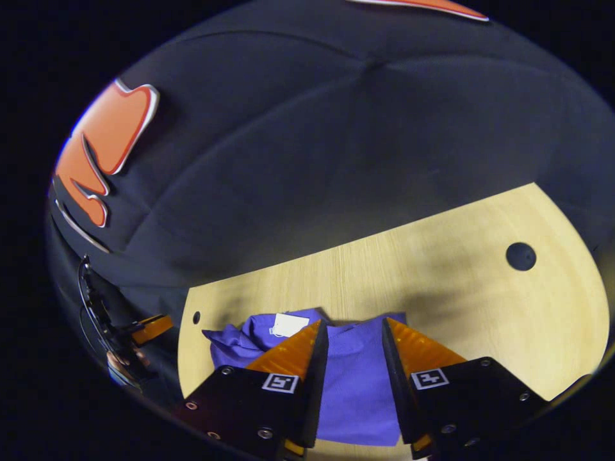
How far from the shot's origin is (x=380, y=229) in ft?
1.151

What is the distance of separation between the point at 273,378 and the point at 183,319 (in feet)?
2.487

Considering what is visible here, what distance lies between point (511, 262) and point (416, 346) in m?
0.254

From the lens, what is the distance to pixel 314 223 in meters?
0.314

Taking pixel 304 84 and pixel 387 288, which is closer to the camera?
pixel 304 84

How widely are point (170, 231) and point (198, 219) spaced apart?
0.081 meters

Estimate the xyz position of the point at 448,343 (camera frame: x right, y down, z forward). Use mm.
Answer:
(171, 167, 180)

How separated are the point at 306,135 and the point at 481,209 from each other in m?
0.327

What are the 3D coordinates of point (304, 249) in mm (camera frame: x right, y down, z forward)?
(-6, 42, 406)

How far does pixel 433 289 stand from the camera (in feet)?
0.805

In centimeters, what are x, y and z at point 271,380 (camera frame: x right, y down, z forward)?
(-2.0, 7.0, 6.4)

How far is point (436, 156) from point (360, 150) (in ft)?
0.298

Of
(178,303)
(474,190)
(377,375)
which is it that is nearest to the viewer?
(377,375)

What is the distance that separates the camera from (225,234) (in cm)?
32.2

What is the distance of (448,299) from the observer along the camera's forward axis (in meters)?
0.221

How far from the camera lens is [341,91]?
4.90 inches

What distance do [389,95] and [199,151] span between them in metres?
0.178

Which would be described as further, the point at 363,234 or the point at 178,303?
the point at 178,303

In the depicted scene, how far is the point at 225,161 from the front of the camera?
0.610ft

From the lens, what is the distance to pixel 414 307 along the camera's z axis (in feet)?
0.806

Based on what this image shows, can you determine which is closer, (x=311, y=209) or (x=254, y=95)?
(x=254, y=95)

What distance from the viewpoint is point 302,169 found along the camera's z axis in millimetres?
208

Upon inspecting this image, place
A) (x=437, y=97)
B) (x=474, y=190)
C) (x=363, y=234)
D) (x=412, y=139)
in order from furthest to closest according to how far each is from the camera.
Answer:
(x=363, y=234), (x=474, y=190), (x=412, y=139), (x=437, y=97)
